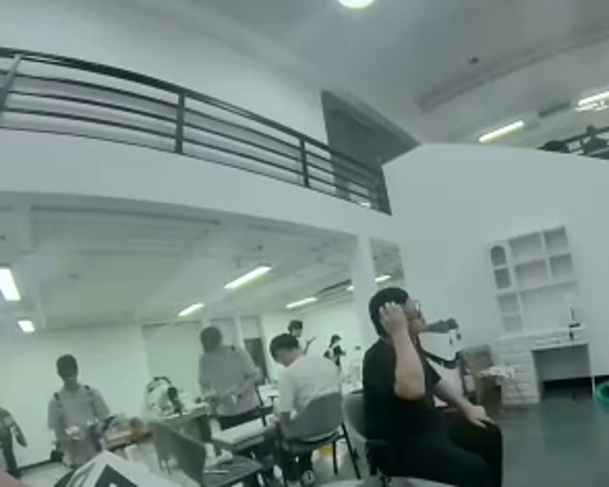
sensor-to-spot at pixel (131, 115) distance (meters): 3.15
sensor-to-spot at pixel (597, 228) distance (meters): 2.80
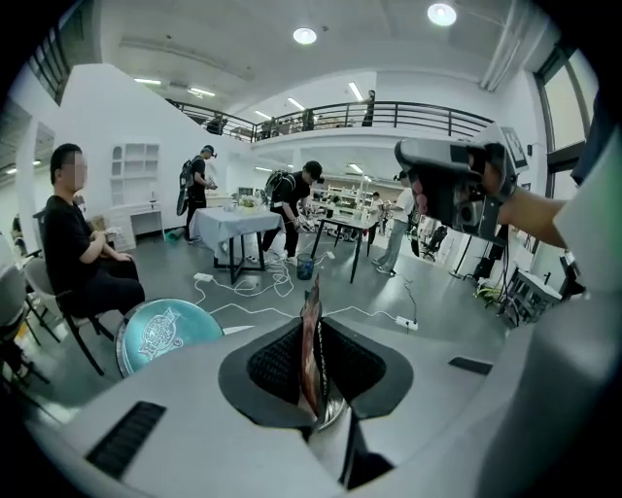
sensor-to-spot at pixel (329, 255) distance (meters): 2.96
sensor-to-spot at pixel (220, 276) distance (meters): 1.76
